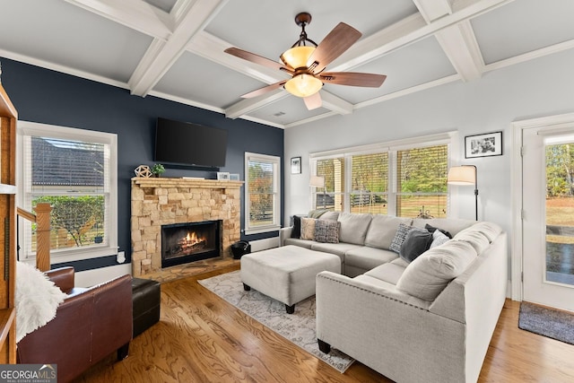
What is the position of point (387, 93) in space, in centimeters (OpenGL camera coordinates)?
(157, 152, -396)

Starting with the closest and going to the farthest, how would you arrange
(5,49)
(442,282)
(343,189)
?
(442,282) → (5,49) → (343,189)

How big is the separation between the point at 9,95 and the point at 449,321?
15.1ft

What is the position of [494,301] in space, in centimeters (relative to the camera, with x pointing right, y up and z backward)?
(171, -91, -210)

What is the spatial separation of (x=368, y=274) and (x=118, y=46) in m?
3.50

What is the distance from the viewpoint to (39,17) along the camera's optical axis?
7.36 ft

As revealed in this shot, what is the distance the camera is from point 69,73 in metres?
3.19

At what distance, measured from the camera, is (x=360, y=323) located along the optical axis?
173 cm

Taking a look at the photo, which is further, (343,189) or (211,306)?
(343,189)

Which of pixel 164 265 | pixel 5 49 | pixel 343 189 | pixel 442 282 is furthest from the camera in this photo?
pixel 343 189

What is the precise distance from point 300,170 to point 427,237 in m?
3.09

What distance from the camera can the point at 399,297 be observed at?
5.17 feet

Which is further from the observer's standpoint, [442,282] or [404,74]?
[404,74]

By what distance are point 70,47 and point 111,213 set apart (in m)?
2.03

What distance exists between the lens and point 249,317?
258 centimetres

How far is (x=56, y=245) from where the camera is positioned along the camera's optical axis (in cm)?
317

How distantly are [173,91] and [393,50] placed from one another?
3139 mm

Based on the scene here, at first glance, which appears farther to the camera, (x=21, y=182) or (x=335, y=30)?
(x=21, y=182)

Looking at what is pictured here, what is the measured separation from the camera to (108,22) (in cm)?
234

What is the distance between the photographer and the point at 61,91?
124 inches

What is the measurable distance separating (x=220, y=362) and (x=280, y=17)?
2889 millimetres

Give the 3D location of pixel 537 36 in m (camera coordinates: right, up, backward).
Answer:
(2.49, 1.54, -2.53)

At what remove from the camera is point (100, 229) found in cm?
350
